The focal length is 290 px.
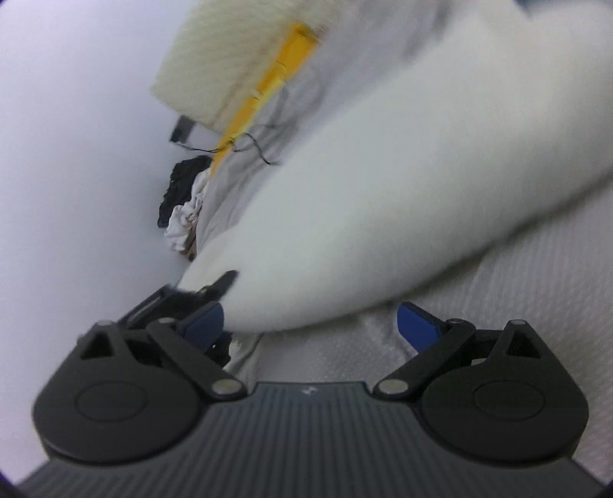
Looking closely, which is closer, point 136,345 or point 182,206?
point 136,345

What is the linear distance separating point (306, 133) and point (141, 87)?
104.9 centimetres

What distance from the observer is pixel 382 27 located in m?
0.420

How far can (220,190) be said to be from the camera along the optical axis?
768 mm

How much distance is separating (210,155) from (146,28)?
73.4cm

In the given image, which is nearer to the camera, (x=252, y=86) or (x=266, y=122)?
(x=266, y=122)

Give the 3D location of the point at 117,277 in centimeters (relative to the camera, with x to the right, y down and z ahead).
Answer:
(-85.8, 17.4, 102.8)

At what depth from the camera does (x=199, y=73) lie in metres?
0.937

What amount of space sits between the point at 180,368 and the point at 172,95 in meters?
1.273

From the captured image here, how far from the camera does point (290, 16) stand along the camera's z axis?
0.783 metres

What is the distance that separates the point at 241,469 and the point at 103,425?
29 millimetres

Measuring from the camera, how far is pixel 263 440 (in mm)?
41

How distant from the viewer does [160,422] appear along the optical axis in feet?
0.132

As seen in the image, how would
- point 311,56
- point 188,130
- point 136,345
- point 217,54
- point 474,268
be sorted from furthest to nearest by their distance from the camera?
point 188,130
point 217,54
point 311,56
point 474,268
point 136,345

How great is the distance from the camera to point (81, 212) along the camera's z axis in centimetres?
102.8

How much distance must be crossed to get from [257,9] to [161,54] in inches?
18.96

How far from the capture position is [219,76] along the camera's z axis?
0.948 meters

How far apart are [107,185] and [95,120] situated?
38.1 cm

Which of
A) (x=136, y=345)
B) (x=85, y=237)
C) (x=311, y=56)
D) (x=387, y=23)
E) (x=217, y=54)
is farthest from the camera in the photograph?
(x=85, y=237)

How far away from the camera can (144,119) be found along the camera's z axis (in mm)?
1134

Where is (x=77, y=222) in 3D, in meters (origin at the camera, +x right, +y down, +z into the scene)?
(-1.104, -0.072, 0.998)

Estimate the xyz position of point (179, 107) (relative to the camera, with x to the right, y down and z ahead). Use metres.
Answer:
(-0.577, -0.571, 1.041)

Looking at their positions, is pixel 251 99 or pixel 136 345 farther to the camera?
pixel 251 99
